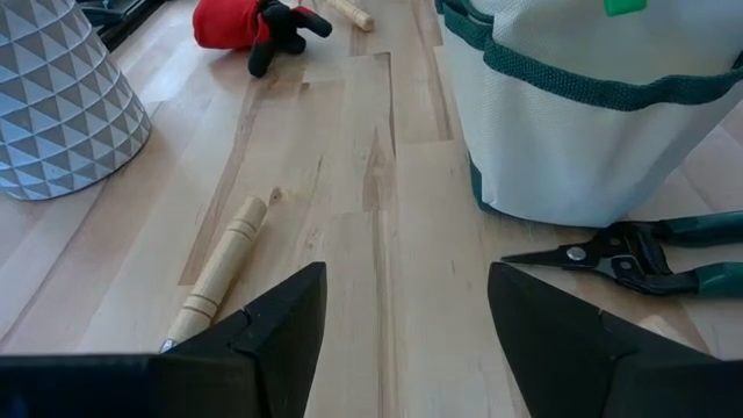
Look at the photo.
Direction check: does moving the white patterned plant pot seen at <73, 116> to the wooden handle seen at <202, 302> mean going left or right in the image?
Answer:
right
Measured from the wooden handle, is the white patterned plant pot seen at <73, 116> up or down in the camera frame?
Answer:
up
